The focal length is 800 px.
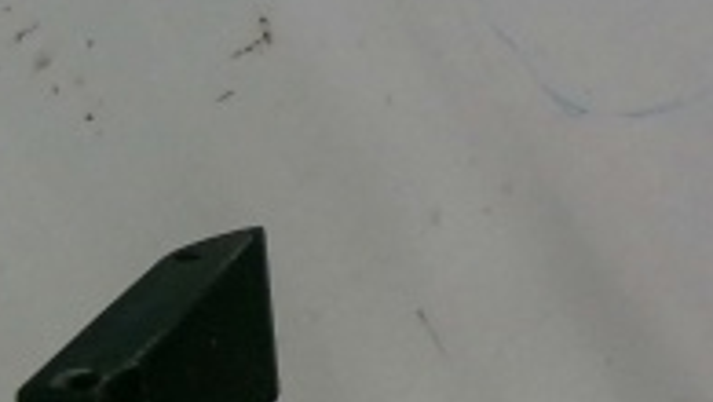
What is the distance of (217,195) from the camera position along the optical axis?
0.777ft

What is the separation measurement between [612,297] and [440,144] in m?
0.064

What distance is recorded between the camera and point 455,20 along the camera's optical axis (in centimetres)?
22.5

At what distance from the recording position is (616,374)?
0.206m

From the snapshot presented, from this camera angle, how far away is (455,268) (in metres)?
0.219

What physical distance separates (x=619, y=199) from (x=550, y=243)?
0.074 feet

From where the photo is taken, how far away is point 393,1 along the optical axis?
229mm

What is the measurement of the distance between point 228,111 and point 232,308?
0.153 meters

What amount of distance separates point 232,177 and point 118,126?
0.123ft

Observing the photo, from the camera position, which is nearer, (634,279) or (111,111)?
(634,279)

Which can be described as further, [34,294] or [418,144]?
[34,294]

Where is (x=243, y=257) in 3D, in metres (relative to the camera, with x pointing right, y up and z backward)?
(-0.013, -0.007, -0.097)

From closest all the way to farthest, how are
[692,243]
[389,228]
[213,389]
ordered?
[213,389] → [692,243] → [389,228]

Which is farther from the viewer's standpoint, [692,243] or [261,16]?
[261,16]

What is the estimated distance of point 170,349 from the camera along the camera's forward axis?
0.077 metres

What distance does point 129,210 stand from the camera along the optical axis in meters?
0.243

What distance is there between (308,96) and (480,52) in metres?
0.050

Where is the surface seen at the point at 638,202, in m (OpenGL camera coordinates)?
(0.077, 0.000, -0.208)

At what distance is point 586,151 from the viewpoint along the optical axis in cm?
21.3

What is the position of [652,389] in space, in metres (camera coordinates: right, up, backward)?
(0.080, -0.051, -0.203)

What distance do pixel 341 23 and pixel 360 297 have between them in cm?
7.8

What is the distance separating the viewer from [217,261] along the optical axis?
94 mm

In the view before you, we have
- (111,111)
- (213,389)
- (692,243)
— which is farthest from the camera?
(111,111)
